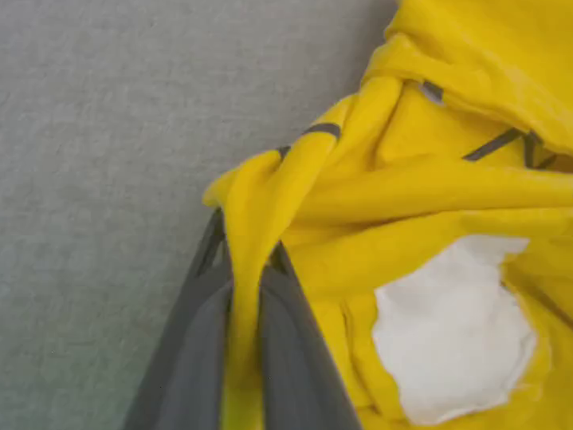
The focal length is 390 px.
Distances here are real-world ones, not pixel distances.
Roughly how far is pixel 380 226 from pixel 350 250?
0.012 metres

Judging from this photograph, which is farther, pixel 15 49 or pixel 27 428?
pixel 15 49

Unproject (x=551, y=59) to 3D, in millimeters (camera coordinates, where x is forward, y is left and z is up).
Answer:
(148, -94, 56)

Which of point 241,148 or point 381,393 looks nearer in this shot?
point 381,393

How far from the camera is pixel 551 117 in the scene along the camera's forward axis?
0.461 ft

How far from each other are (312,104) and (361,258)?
0.252 ft

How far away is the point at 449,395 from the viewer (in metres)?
0.128

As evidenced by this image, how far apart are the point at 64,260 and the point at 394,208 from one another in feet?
0.345

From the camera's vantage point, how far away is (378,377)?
12.3cm

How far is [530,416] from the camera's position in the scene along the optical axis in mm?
137

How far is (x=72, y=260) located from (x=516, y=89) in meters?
0.156

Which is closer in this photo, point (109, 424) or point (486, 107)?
point (109, 424)

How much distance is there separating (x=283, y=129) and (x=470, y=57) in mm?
68

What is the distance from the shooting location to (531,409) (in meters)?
0.137

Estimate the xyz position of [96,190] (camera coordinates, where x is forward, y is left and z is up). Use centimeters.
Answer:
(12.8, 6.6, 0.9)

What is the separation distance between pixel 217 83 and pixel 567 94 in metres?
0.129

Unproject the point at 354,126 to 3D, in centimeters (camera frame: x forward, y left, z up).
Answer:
(12.0, -2.0, 2.7)

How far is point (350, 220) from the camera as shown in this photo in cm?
12.3

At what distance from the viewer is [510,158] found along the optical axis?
0.463ft

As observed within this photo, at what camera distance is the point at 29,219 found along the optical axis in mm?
119

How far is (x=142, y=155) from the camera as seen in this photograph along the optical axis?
0.449 feet
